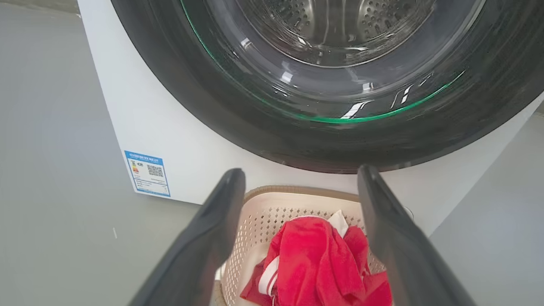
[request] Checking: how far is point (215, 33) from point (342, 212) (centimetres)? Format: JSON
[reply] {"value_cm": 37.0}
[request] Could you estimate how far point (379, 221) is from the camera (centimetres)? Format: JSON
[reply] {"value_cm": 7.7}
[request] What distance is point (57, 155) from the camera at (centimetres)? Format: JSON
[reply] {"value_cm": 72.7}
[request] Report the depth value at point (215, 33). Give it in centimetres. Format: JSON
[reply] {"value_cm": 37.0}
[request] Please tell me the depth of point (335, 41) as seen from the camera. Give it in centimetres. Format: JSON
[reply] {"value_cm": 39.0}
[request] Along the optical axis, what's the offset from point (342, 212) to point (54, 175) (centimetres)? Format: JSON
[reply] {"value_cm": 14.9}
